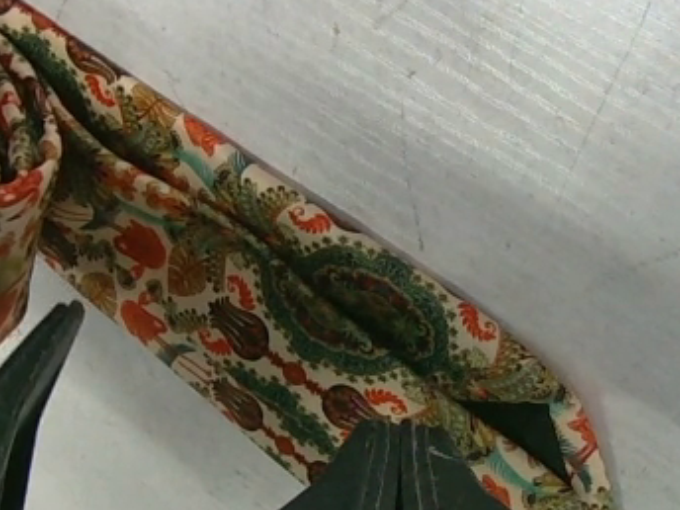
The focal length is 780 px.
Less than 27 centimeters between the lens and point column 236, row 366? Yes.
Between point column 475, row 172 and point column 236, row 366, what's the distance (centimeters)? 7.8 centimeters.
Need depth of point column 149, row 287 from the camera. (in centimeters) 20.5 centimeters.
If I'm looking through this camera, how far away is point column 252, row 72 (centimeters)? 17.6 centimeters.
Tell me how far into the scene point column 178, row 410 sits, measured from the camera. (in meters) 0.234 meters.
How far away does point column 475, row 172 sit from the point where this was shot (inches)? 6.2 inches.
